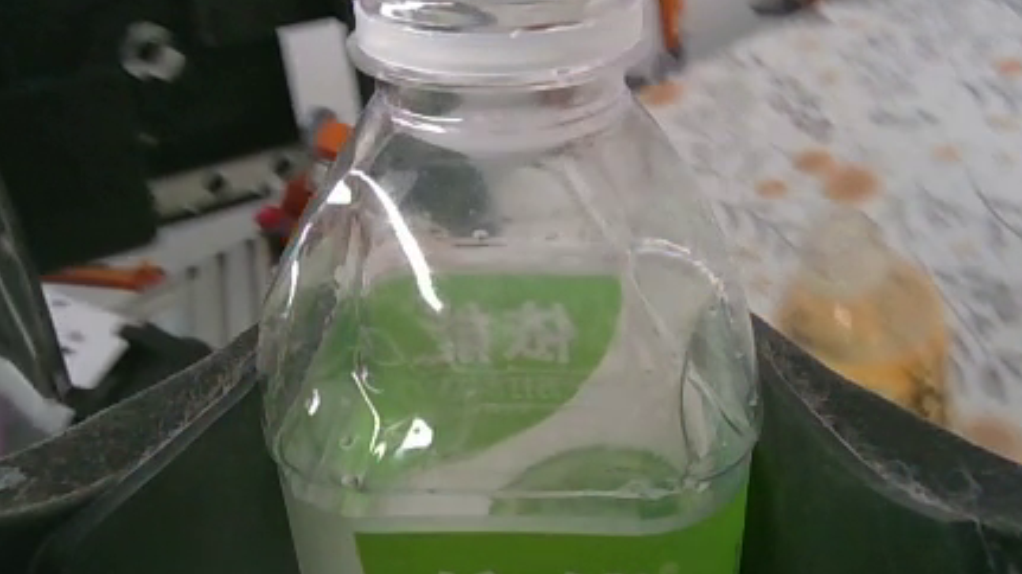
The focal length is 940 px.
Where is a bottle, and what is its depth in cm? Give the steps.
Location: (861, 307)
Endpoints: (800, 263), (946, 351)
Apparent size = √((946 - 800)² + (351 - 263)²) = 170 px
True size ≈ 6.1 cm
Distance = focal length · true size / apparent size = 940 · 6.1 / 170 = 33.7 cm
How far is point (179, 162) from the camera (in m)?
0.262
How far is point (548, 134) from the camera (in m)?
0.098
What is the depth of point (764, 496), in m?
0.111
